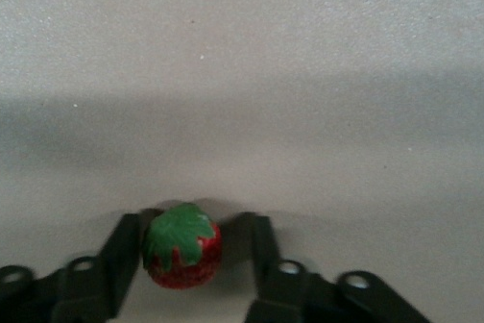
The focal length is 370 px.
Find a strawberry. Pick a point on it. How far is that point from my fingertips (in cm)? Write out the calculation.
Where the fingertips would meet: pixel (195, 248), depth ≈ 16.4 cm
Strawberry: pixel (182, 242), depth ≈ 13.3 cm
Forward = object depth - fingertip depth = 13.3 - 16.4 = -3.1 cm
Right of the fingertips ≈ -0.3 cm
Down from the fingertips ≈ -1.4 cm
Distance = sqrt(forward^2 + right^2 + down^2) = sqrt((-3.1)^2 + (-0.3)^2 + (-1.4)^2) = 3.4 cm
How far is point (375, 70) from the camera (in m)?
0.149
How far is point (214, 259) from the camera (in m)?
0.137
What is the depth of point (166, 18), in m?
0.148
